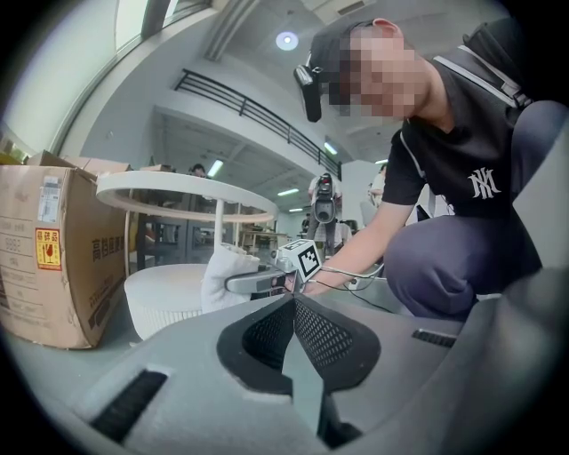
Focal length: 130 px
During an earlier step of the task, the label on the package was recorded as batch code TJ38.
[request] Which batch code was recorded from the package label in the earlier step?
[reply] The recorded batch code was TJ38.
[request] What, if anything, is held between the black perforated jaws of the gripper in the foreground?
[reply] Nothing appears to be held between the black perforated jaws.
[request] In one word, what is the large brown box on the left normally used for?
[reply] Storage
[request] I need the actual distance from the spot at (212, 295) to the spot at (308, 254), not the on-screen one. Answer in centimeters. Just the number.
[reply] 19.8
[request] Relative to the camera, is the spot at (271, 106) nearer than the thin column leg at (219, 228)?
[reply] No
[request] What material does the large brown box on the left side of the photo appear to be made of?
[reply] The large brown box appears to be made of cardboard.
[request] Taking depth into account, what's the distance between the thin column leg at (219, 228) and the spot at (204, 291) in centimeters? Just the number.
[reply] 10.9
